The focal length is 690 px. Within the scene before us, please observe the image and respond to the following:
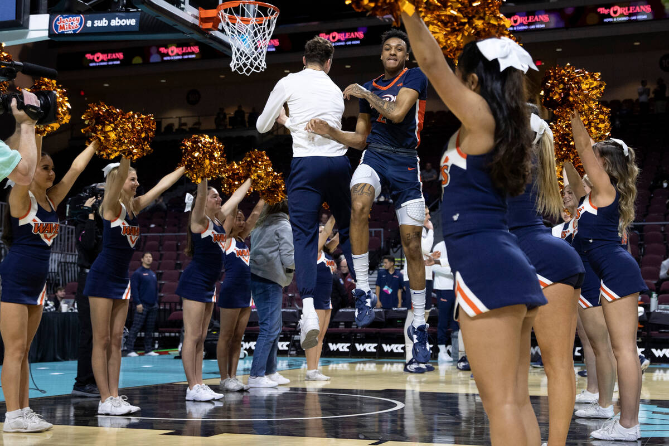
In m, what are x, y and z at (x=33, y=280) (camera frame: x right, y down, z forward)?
(-2.27, 0.43, 5.22)

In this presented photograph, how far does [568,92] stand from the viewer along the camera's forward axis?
4238 mm

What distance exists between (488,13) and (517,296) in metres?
1.43

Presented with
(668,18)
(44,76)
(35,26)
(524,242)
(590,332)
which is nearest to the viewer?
(524,242)

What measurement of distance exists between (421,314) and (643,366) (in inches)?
233

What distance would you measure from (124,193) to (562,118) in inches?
151

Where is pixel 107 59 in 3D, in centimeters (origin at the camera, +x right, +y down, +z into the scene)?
(-732, -529, 2236)

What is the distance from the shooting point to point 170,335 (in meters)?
14.6

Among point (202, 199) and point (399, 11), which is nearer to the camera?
point (399, 11)

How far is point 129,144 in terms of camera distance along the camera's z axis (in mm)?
5523

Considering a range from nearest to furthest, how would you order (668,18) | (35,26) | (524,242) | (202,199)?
(524,242) < (202,199) < (35,26) < (668,18)

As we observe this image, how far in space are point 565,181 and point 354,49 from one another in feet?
54.4

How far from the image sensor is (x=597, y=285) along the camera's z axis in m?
5.66

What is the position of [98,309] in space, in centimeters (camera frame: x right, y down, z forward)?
(-202, 74, 593)

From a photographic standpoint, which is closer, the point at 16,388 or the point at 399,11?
the point at 399,11

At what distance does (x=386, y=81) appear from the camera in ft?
14.4

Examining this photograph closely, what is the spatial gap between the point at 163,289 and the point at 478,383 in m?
13.7

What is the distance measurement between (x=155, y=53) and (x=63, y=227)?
8.48m

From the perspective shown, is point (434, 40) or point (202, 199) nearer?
point (434, 40)

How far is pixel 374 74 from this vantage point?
23.6 m

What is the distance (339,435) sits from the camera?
4.91m

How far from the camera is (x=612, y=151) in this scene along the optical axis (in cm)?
488

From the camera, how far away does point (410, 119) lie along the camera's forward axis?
4262mm
